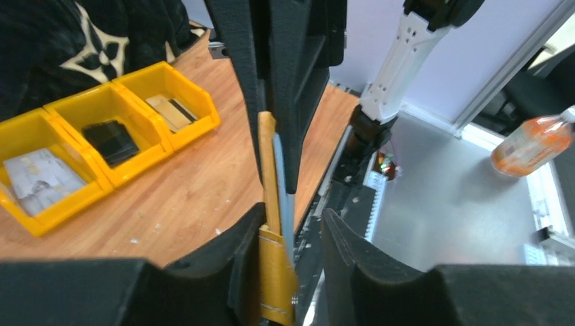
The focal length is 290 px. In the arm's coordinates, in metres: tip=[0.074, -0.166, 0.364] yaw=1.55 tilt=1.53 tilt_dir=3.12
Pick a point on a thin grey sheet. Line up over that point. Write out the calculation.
Thin grey sheet: at (285, 204)
Where the gripper would land: (291, 202)
Error right in the picture ≈ -0.008 m
Error up in the picture ≈ -0.017 m
Picture right, in the arm's axes = (cos(yaw), sin(yaw)) = (cos(1.55), sin(1.55)) = (0.021, 1.000)
Picture up, in the arm's axes = (-sin(yaw), cos(yaw)) = (-1.000, 0.021)
Move = error right * picture right + error up * picture up = -0.008 * (0.021, 1.000) + (-0.017) * (-1.000, 0.021) = (0.017, -0.008) m
New position = tip + move = (0.074, -0.166) + (0.017, -0.008) = (0.091, -0.174) m
Distance to move = sqrt(0.017^2 + (-0.008)^2) = 0.019 m
Lined up before moving (within 0.02 m)? 0.019 < 0.02, so yes
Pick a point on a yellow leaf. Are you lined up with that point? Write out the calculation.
Yellow leaf: at (270, 170)
Where the gripper would land: (291, 202)
Error right in the picture ≈ -0.016 m
Error up in the picture ≈ -0.008 m (measured in the arm's xy plane; from this camera angle, the point appears above the landing spot)
Picture right, in the arm's axes = (cos(yaw), sin(yaw)) = (cos(1.55), sin(1.55)) = (0.021, 1.000)
Picture up, in the arm's axes = (-sin(yaw), cos(yaw)) = (-1.000, 0.021)
Move = error right * picture right + error up * picture up = -0.016 * (0.021, 1.000) + (-0.008) * (-1.000, 0.021) = (0.008, -0.016) m
New position = tip + move = (0.074, -0.166) + (0.008, -0.016) = (0.082, -0.182) m
Distance to move = sqrt(0.008^2 + (-0.016)^2) = 0.018 m
Lined up (within 0.02 m)? 0.018 < 0.02, so yes
